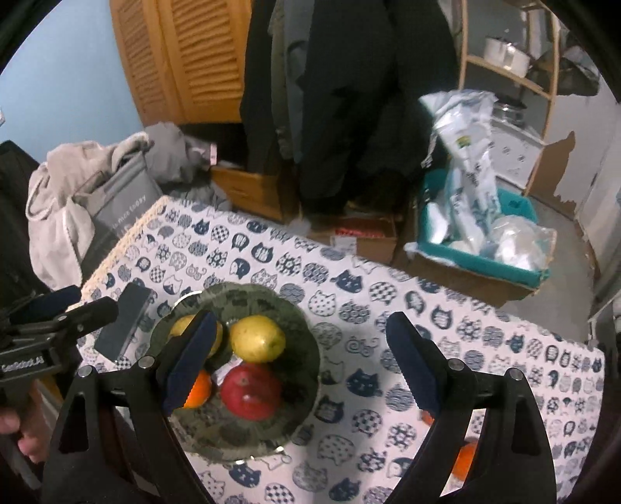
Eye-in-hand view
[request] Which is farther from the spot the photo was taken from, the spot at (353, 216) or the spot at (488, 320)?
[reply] The spot at (353, 216).
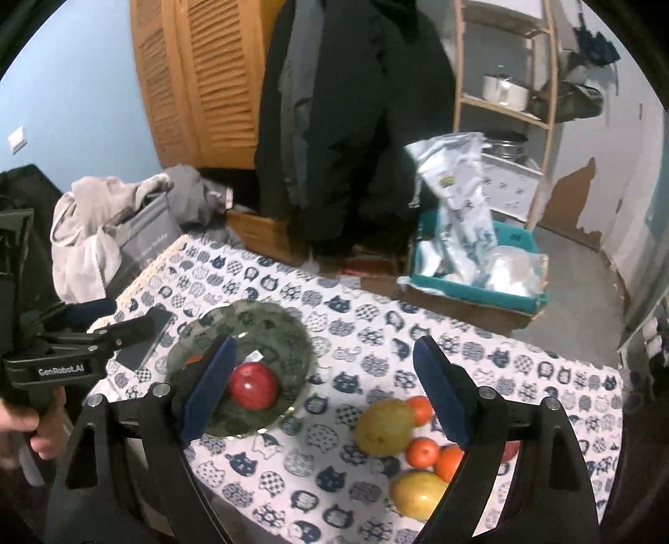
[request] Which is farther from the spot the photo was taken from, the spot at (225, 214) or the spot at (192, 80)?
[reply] The spot at (225, 214).
